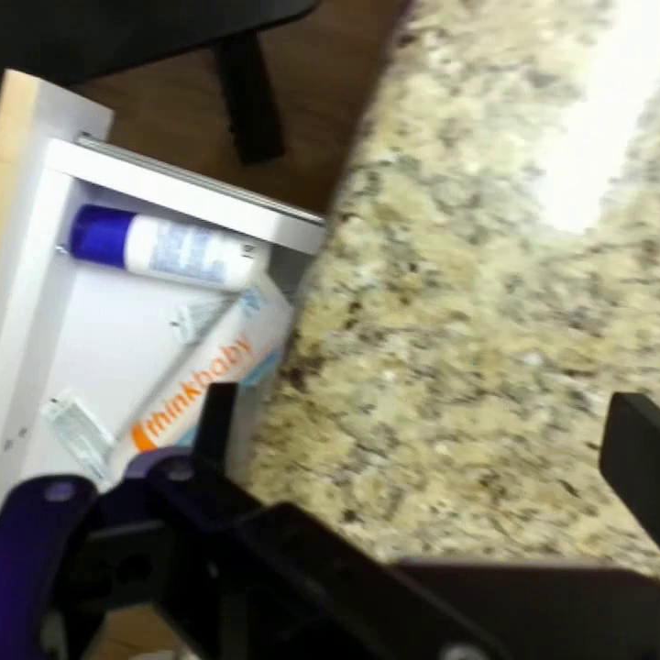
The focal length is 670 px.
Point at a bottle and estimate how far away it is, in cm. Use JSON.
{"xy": [163, 248], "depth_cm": 39.7}
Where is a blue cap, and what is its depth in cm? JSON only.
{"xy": [103, 223], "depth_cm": 39.5}
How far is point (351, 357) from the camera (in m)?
0.318
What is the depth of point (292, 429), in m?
0.327
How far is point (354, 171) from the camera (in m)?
0.305
